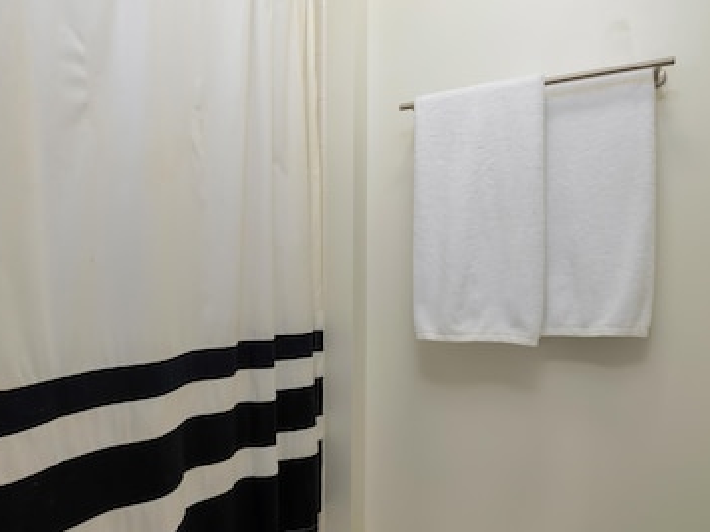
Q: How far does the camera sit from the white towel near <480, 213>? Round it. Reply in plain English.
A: The camera is 1.18 metres from the white towel near <480, 213>.
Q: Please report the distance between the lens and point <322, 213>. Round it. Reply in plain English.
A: Point <322, 213> sits about 1.32 metres away.
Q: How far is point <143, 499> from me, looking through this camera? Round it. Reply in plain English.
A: Roughly 0.87 metres.
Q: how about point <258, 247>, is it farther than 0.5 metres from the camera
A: yes
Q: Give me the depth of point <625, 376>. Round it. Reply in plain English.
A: 1.12 metres, roughly.
